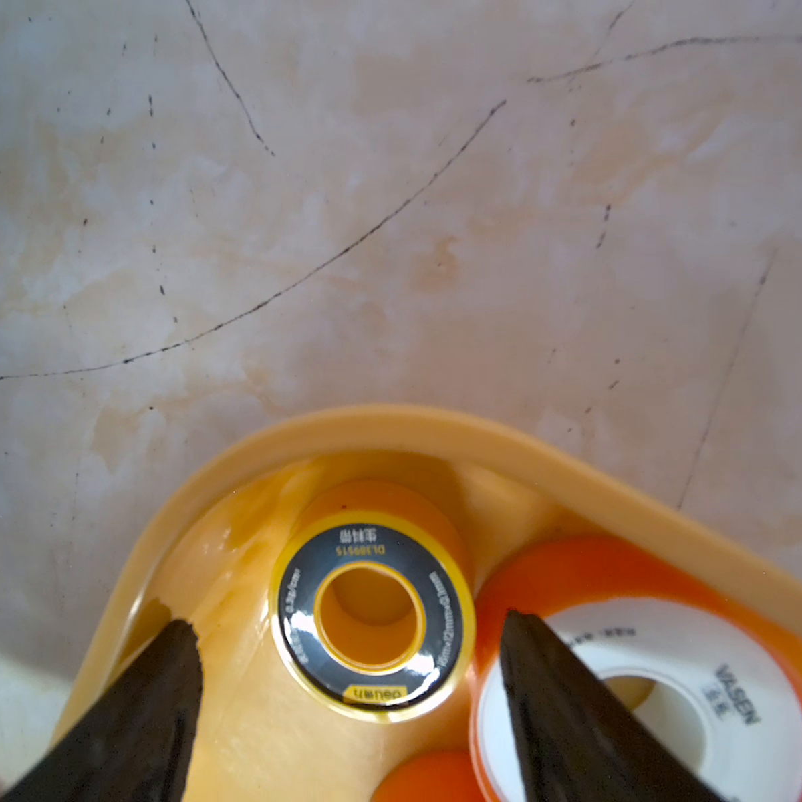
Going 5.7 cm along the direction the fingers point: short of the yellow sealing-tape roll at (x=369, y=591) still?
No
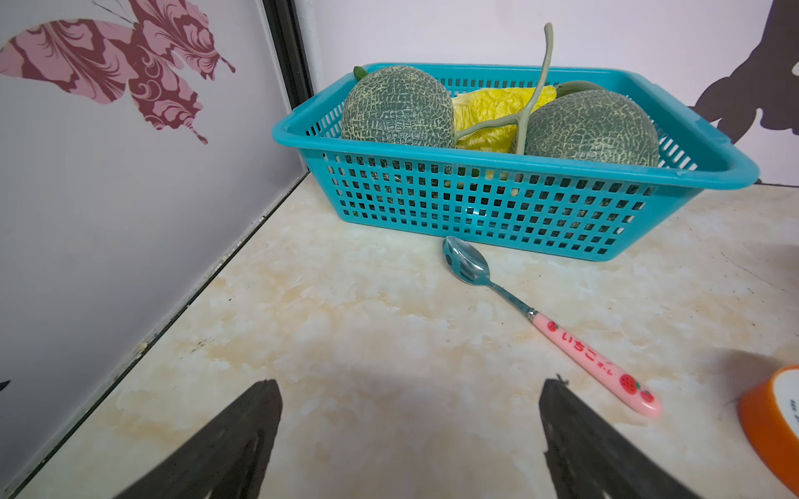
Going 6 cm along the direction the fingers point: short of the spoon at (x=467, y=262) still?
Yes
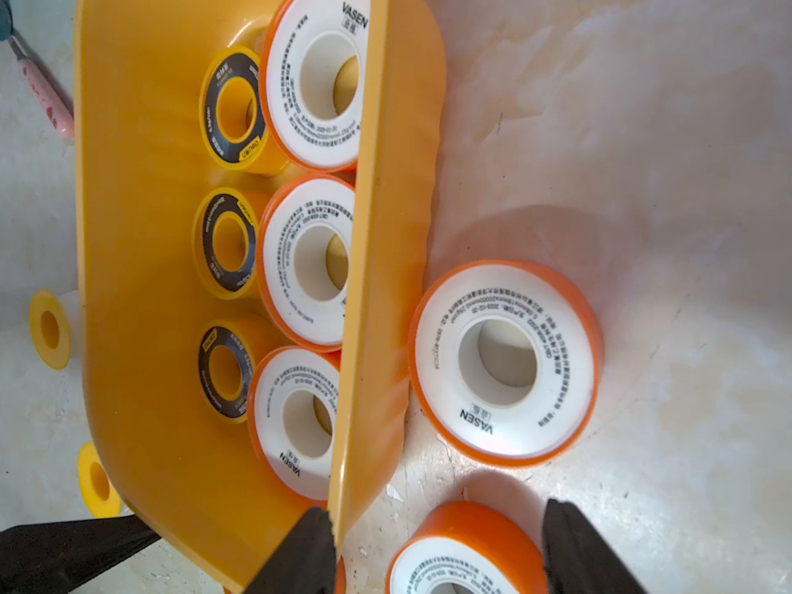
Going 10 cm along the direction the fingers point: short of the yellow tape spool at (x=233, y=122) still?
Yes
